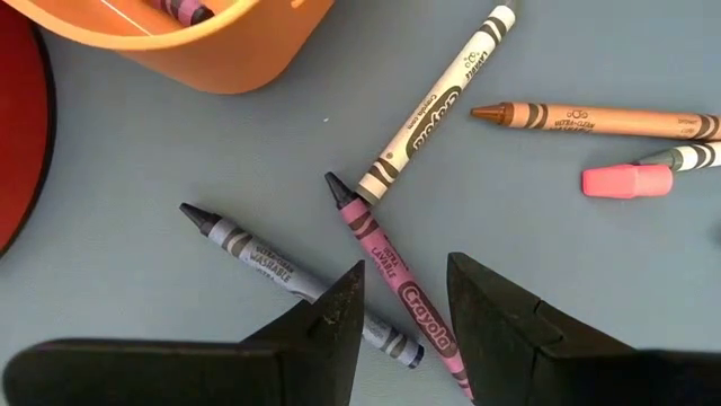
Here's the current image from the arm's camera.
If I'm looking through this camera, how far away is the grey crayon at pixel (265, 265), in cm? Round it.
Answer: 12
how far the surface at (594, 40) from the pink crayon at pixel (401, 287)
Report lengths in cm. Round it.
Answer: 11
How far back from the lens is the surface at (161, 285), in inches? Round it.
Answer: 5
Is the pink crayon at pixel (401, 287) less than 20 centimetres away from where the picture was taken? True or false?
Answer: true
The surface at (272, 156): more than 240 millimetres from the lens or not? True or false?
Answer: false
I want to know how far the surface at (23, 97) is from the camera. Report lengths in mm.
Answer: 109
